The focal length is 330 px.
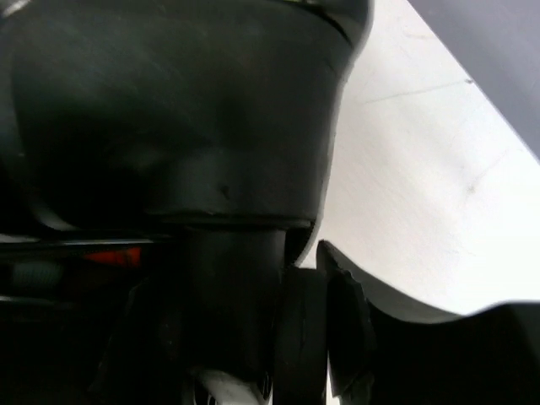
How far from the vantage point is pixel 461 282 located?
0.27 m

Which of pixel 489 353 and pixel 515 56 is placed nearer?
pixel 489 353

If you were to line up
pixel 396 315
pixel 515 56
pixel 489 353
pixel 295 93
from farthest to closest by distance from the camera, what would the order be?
pixel 515 56, pixel 295 93, pixel 396 315, pixel 489 353

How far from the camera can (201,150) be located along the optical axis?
8.5cm

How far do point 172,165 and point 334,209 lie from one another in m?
0.20

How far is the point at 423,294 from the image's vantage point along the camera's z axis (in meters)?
0.27

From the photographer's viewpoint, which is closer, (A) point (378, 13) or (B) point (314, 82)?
(B) point (314, 82)

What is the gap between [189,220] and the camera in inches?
3.40

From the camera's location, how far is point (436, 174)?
27.6 centimetres

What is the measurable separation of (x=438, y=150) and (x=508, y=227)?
8.8 cm

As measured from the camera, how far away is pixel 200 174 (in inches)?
3.35

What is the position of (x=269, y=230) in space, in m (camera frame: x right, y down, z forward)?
(0.000, 0.006, 0.092)

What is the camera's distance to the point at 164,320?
87 millimetres

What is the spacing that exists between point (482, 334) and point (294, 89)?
0.223ft

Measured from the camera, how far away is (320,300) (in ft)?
0.28

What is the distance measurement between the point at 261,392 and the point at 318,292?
32 mm

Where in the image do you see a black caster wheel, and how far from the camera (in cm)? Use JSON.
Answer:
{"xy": [299, 337], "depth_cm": 8.1}

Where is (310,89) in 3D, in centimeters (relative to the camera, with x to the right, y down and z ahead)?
(1.1, -3.1, 8.7)
